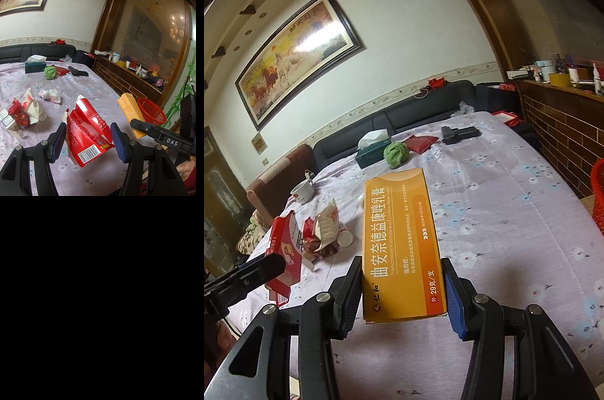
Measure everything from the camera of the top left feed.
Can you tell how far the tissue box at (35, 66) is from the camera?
45 centimeters
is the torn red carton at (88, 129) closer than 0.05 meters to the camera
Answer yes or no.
No
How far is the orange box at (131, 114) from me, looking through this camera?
20 centimeters
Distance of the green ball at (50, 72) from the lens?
43 centimeters
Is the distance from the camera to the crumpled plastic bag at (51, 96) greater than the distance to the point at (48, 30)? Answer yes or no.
No
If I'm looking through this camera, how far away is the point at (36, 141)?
17 centimeters
